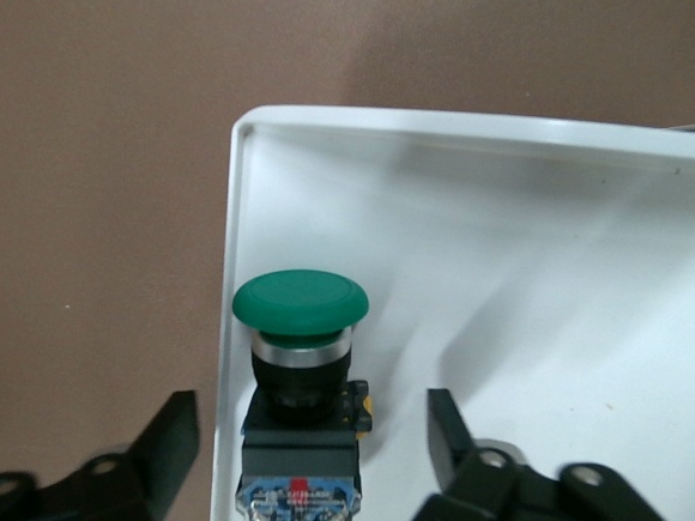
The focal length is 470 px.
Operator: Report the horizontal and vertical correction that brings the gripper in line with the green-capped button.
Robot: Left: 4 mm, up: 45 mm.
